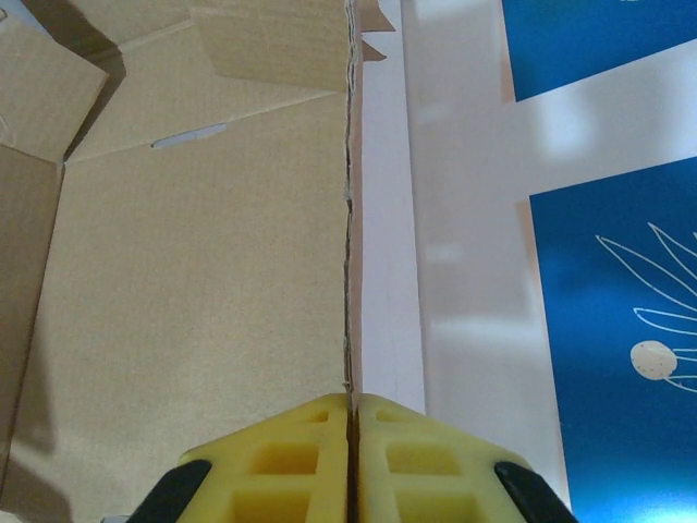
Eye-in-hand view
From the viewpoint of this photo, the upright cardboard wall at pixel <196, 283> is 16.8 cm away.
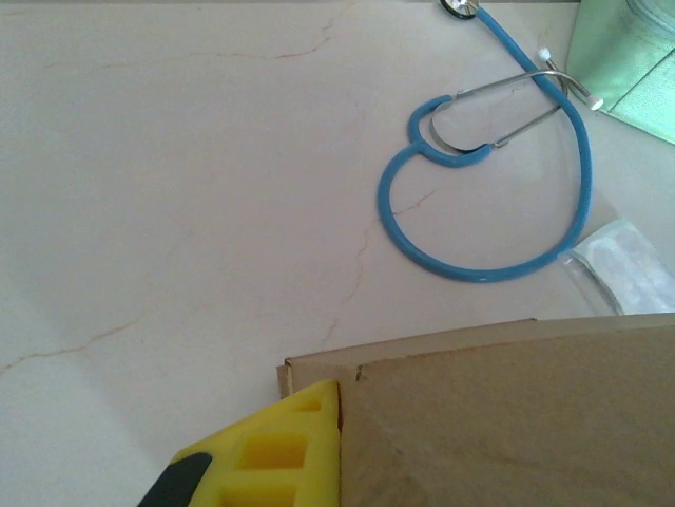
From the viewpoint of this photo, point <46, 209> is 27.1 cm away.
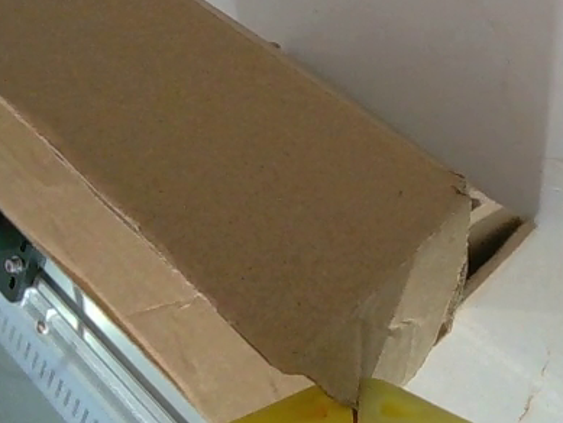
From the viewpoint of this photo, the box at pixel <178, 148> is 10.8 cm away.
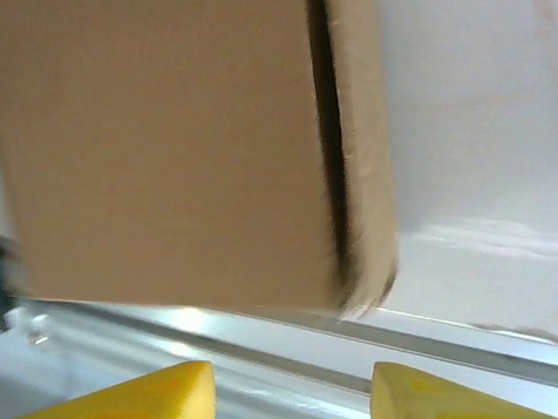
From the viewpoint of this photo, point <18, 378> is 37.2 cm away.
